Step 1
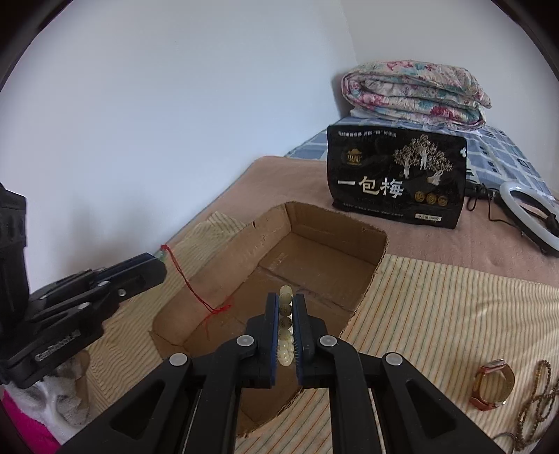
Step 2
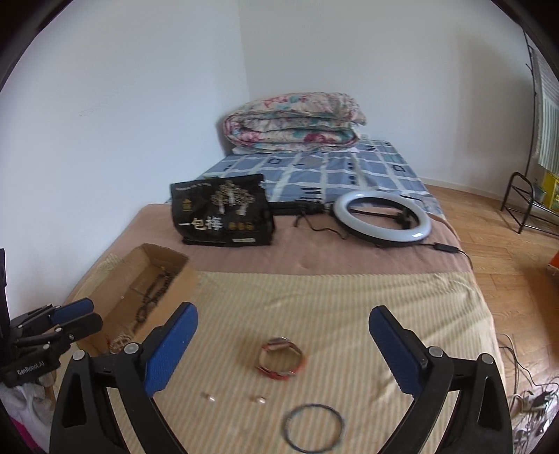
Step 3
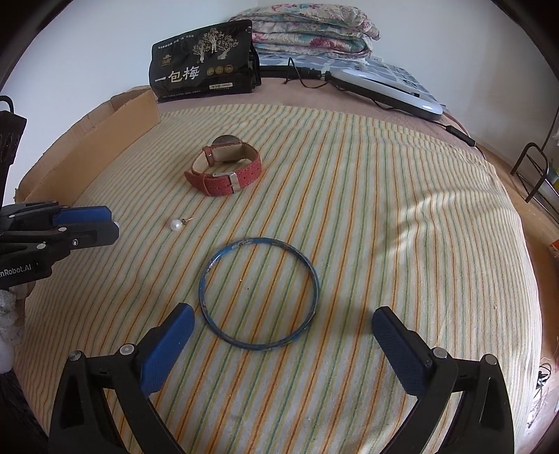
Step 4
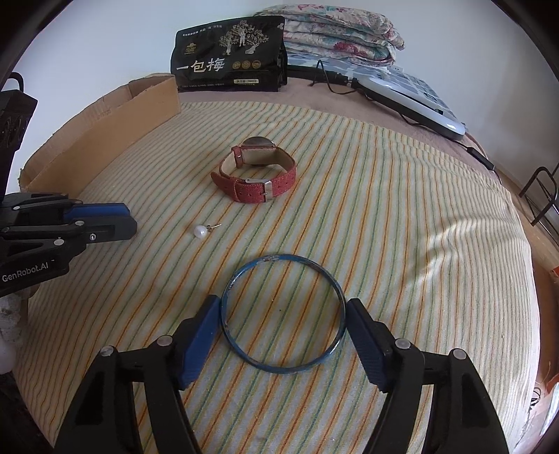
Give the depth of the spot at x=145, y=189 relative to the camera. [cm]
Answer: 16.3 centimeters.
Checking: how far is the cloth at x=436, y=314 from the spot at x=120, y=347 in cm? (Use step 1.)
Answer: 47.5 centimeters.
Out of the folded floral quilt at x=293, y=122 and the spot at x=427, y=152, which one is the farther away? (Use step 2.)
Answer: The spot at x=427, y=152.
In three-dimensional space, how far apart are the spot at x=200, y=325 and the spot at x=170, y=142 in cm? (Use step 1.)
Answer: 38.0 centimeters.
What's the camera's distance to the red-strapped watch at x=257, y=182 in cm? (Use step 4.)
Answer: 13.9 centimeters.
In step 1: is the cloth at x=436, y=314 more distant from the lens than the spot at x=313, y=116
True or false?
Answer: False.
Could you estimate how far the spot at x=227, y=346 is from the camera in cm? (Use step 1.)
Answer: 7.4 centimeters.
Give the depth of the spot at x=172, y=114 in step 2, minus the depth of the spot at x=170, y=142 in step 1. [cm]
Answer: 32.2 centimeters.
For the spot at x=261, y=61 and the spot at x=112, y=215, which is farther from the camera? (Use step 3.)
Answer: The spot at x=261, y=61.
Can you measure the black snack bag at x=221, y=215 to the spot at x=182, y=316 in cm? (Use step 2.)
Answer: 37.9 centimeters.
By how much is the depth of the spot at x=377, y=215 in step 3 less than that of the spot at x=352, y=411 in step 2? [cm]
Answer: 4.3 centimeters.
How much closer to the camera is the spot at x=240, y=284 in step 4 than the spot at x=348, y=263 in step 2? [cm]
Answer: 27.5 centimeters.
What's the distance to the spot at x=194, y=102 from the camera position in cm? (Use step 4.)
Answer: 28.9 centimeters.
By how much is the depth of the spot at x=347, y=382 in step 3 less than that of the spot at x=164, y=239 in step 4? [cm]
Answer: 4.4 centimeters.
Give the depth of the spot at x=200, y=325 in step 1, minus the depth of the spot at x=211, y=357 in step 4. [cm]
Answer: 16.0 centimeters.
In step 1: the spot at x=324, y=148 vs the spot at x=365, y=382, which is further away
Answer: The spot at x=324, y=148.
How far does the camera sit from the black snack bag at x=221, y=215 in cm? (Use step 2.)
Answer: 45.0 centimeters.
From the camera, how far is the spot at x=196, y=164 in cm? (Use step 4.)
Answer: 18.1 centimeters.
